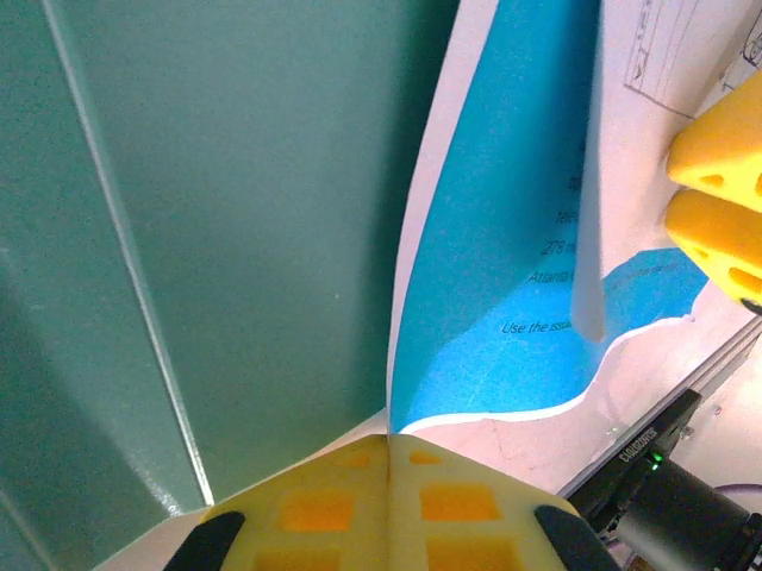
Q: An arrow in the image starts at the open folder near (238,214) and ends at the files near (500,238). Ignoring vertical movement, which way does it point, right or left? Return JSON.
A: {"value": "right"}
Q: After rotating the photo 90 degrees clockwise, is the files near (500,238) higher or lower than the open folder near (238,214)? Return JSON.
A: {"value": "lower"}
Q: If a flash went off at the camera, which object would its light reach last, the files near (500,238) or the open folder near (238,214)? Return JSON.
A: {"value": "the files"}
